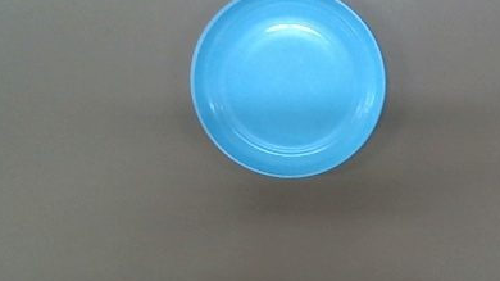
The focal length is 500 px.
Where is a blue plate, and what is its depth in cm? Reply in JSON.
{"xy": [287, 77], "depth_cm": 52.4}
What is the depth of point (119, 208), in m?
0.559
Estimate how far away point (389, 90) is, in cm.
53.1
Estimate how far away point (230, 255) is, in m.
0.570
